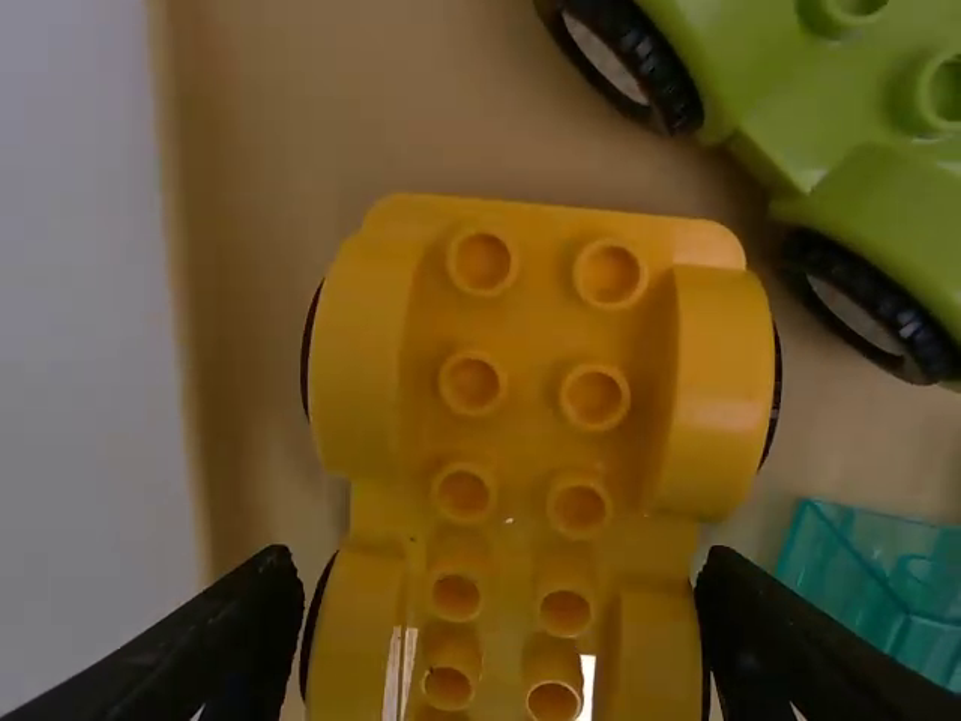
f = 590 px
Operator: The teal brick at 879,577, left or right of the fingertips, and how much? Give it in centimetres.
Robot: right: 6 centimetres
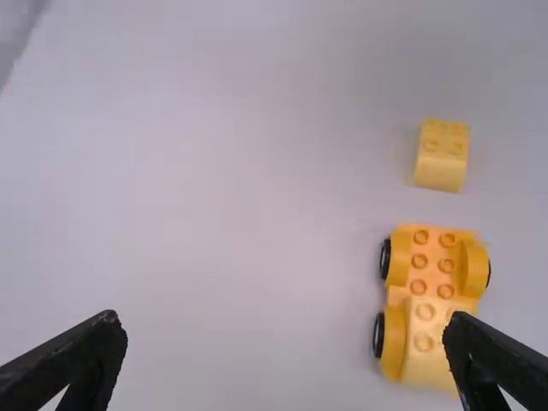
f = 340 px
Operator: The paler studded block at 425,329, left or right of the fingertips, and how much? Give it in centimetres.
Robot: right: 8 centimetres
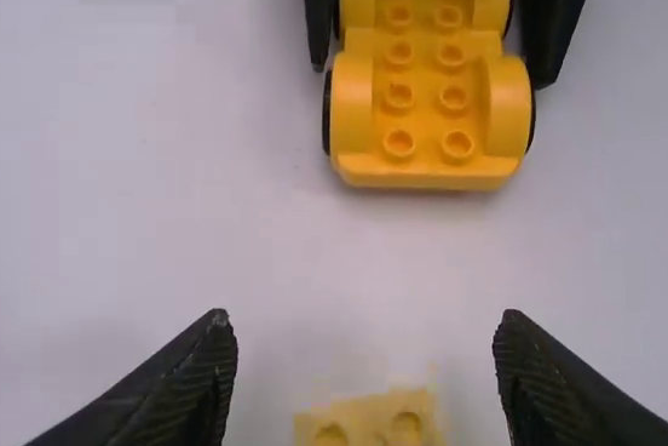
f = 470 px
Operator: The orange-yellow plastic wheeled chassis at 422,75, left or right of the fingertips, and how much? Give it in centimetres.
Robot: right: 2 centimetres
